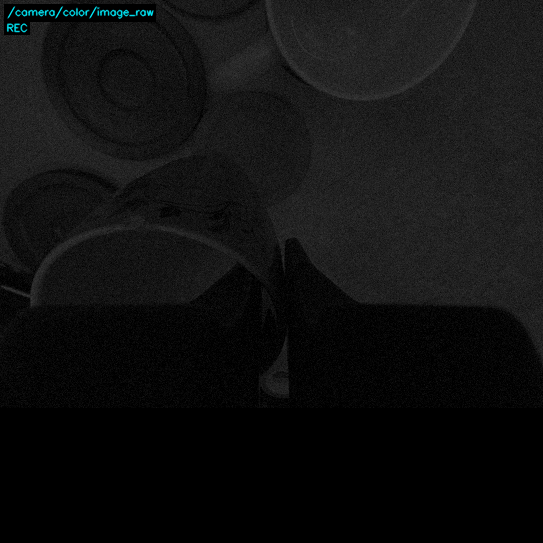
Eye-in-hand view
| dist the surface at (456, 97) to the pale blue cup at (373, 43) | 8.5 centimetres |
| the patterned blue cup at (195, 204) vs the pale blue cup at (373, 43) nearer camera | the patterned blue cup |
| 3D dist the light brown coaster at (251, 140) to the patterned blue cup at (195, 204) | 15.4 centimetres |
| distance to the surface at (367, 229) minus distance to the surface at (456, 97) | 4.1 centimetres |
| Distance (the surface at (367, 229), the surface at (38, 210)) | 27.1 centimetres |
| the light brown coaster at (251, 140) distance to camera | 25.1 centimetres |
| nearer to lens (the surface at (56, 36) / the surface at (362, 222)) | the surface at (56, 36) |
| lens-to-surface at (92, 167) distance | 26.1 centimetres |
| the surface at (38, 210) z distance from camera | 26.4 centimetres |
